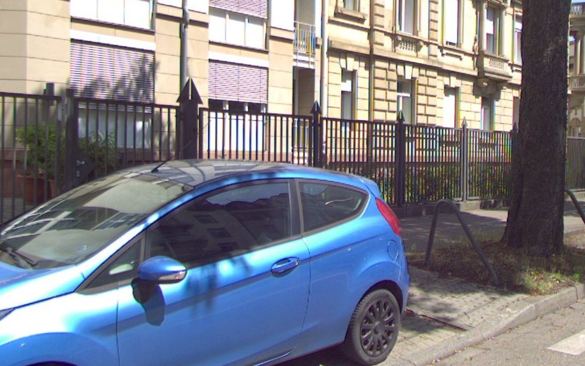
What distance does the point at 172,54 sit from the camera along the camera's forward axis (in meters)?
15.2

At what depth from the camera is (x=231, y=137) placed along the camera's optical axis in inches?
654

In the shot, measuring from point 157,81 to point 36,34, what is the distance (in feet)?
10.0

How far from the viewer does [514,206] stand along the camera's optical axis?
7790 mm

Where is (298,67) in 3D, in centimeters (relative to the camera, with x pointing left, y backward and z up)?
(-20, -1909, 367)

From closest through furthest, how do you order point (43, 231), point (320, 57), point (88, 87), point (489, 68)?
point (43, 231), point (88, 87), point (320, 57), point (489, 68)

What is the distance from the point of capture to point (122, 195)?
3522 millimetres

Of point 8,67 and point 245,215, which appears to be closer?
point 245,215

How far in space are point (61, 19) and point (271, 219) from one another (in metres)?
11.2

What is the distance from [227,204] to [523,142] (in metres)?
4.72

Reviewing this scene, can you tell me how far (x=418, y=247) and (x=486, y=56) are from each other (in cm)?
1860

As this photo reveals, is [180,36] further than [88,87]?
Yes

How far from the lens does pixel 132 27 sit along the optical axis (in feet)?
47.3

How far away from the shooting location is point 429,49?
22499mm

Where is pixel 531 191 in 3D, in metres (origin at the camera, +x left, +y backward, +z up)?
(-3.12, -7.49, -0.11)

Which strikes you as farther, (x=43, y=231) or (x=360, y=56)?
(x=360, y=56)

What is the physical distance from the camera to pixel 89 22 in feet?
45.0

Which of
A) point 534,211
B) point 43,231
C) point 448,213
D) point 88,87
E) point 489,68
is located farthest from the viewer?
point 489,68

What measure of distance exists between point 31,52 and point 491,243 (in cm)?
1041

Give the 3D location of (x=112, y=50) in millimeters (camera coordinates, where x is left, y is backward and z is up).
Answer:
(4360, -14175, 3110)

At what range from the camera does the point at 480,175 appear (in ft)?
49.9

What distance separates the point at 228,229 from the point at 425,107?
19044 mm

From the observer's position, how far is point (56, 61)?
43.5 ft
